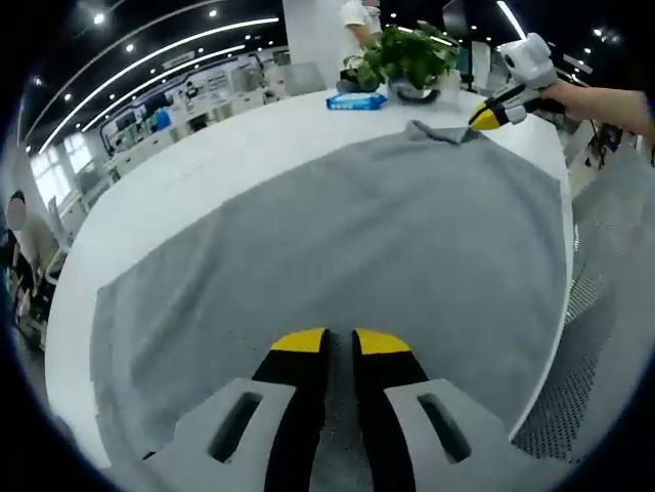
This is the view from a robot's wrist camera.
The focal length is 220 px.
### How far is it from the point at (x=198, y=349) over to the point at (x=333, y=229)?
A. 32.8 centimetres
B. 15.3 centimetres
B

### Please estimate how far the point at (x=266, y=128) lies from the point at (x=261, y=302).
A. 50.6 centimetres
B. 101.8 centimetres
A

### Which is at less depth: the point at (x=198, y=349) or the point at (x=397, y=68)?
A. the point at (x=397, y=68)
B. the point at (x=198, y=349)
B

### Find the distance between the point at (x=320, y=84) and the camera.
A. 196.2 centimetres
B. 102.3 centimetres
A

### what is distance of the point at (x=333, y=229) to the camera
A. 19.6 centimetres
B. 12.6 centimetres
A

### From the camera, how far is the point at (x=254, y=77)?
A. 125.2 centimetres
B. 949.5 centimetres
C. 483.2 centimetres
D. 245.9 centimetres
D

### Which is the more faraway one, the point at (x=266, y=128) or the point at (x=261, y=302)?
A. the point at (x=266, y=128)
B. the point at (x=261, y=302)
A

